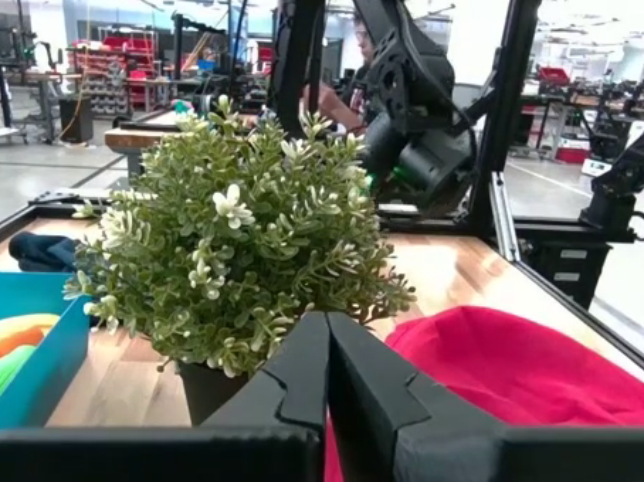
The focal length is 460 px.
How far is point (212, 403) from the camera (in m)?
0.281
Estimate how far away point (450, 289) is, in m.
0.576
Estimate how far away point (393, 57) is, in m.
0.507
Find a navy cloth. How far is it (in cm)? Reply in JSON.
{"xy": [40, 251], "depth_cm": 53.9}
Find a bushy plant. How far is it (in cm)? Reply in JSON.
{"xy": [248, 247], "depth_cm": 22.5}
